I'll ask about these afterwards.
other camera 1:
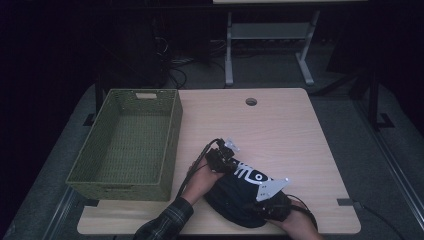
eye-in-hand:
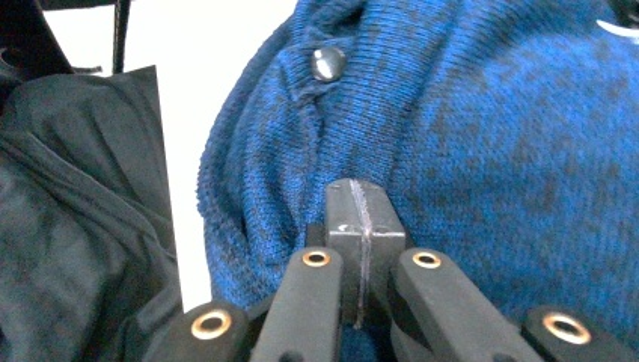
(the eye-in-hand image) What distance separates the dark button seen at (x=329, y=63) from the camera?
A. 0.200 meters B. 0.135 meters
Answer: B
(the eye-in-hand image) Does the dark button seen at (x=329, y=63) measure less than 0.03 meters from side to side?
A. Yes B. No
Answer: A
